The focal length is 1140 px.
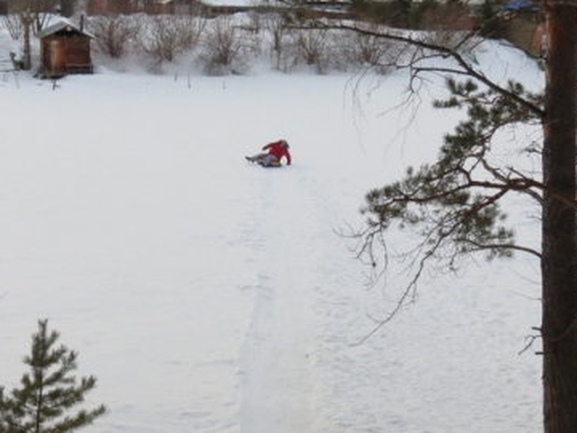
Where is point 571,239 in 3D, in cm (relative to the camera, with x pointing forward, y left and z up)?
(744, -184, -15)

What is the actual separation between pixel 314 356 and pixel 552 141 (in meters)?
7.28

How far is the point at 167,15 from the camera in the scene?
46.9 metres

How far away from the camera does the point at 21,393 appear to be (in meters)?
7.05

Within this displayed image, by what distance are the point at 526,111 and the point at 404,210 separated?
1042 mm

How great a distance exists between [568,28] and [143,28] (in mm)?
40224

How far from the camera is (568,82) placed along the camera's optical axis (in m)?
7.28

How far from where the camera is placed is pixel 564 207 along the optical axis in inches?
287

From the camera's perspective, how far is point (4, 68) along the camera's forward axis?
1734 inches

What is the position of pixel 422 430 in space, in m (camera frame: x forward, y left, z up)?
(12.10, -1.42, -2.28)

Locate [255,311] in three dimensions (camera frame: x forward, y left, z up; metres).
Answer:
(15.99, 0.47, -1.34)

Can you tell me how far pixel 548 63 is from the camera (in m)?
7.29

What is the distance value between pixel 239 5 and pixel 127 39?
7.21m

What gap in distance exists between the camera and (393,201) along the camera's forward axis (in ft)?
24.8

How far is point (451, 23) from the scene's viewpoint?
25.0ft

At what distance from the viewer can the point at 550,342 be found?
744 cm
